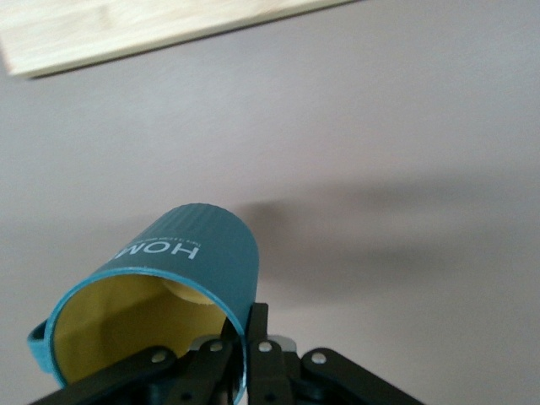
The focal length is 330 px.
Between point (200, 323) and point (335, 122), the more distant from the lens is point (335, 122).
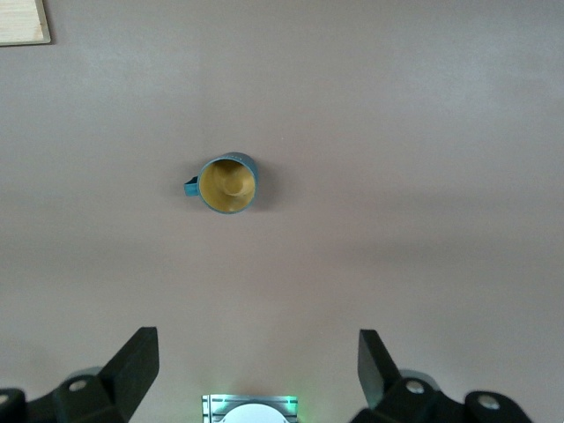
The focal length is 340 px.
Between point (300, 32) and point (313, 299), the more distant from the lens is point (313, 299).
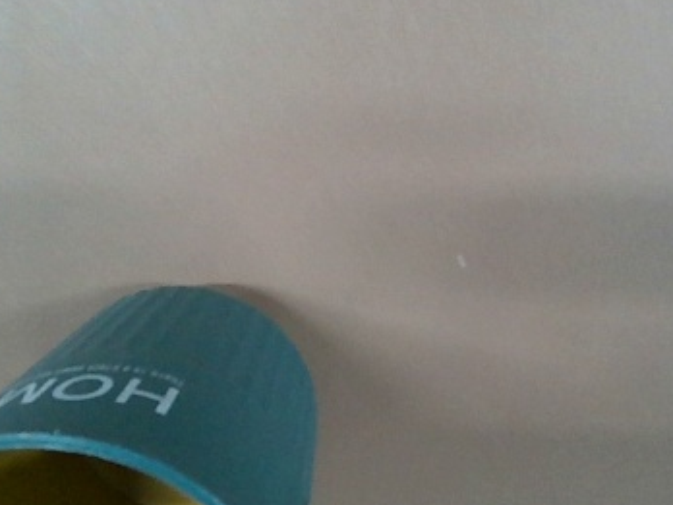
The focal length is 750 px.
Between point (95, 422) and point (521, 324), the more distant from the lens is point (521, 324).
